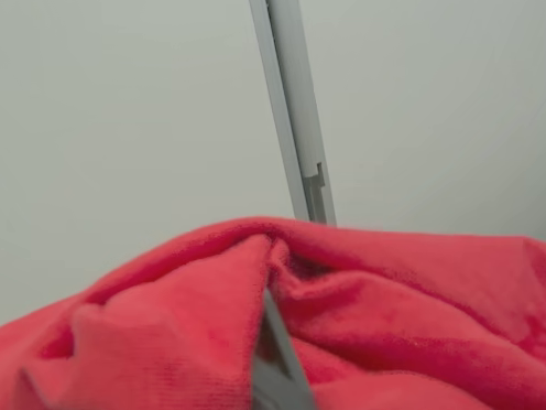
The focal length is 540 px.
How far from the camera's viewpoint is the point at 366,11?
0.80 metres

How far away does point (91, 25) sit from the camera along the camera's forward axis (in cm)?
56.5

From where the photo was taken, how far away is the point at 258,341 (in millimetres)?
79

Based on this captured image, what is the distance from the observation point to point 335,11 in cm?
77.0

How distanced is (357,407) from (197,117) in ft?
1.97

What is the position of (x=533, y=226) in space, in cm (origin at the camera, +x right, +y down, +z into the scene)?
(54.9, 4.7, 115.7)

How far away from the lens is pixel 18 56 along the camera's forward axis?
1.710 feet

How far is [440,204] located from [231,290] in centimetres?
92.6

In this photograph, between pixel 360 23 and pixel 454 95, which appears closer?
pixel 360 23

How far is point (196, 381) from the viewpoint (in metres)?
0.07

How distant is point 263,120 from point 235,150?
58mm

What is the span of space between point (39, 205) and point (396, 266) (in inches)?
20.16

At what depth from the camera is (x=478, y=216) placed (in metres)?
1.03

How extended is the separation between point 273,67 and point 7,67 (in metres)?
0.33

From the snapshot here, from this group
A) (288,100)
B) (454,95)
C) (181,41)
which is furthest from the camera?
(454,95)

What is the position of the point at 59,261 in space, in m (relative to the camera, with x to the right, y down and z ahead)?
(-0.225, 0.060, 0.555)

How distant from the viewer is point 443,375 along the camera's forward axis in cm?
8.4

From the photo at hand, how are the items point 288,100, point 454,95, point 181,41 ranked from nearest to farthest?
1. point 181,41
2. point 288,100
3. point 454,95

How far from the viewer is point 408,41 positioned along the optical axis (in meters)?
0.87

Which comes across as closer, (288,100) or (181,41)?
(181,41)

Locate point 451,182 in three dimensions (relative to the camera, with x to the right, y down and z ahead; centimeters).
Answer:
(31.6, -3.8, 97.2)

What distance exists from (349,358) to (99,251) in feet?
1.76
